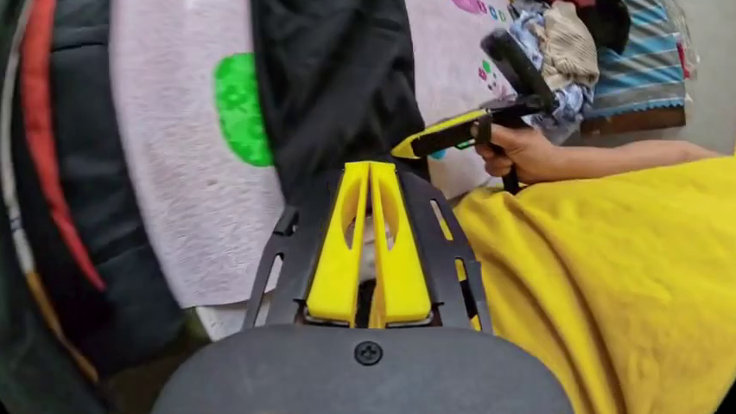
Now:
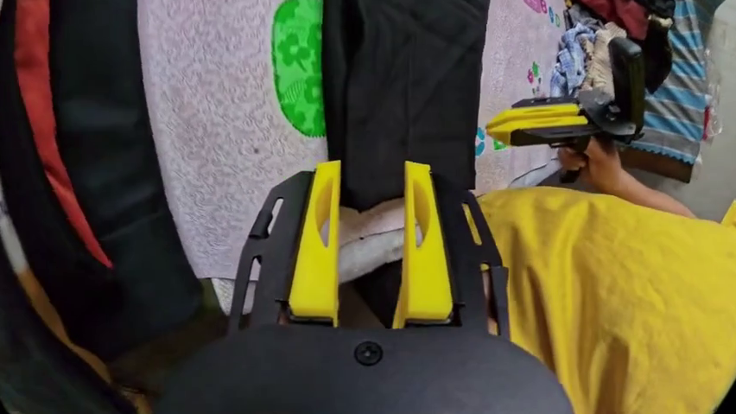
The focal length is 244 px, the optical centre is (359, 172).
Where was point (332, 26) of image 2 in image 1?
[262, 77]
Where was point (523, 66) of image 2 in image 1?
[472, 67]
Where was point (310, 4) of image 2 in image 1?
[244, 59]
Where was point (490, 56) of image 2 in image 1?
[427, 67]
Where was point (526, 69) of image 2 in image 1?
[475, 68]
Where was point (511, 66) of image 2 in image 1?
[456, 69]
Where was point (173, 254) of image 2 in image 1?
[155, 281]
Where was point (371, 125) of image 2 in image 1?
[313, 148]
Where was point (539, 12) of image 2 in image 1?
[477, 13]
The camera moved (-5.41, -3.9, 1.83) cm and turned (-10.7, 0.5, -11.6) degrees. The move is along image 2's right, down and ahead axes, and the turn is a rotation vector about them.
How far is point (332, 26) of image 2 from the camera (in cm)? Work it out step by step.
In image 1: (262, 77)
Lens distortion: too large to triangulate
Depth ≈ 19.7 cm
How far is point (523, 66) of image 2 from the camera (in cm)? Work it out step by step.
In image 1: (472, 67)
Lens distortion: too large to triangulate
Depth ≈ 41.1 cm
